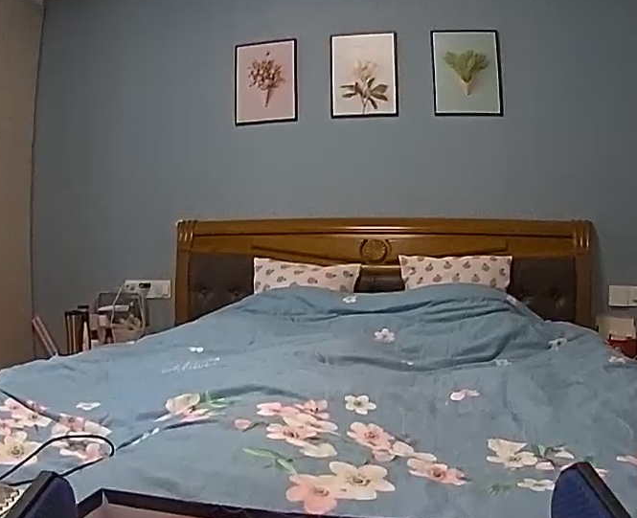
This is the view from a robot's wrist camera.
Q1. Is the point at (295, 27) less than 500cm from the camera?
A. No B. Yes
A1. B. Yes

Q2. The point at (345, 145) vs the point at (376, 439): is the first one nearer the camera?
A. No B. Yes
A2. A. No

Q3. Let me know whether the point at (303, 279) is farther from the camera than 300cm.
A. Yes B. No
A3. B. No

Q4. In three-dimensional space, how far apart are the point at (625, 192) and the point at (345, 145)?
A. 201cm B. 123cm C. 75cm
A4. B. 123cm

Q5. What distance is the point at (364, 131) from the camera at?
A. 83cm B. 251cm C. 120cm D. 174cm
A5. B. 251cm

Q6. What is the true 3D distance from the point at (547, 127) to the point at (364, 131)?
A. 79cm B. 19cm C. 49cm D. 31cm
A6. A. 79cm

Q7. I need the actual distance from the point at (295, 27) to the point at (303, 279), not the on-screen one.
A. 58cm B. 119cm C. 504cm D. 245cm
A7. B. 119cm

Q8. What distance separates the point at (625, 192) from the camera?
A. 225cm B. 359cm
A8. A. 225cm

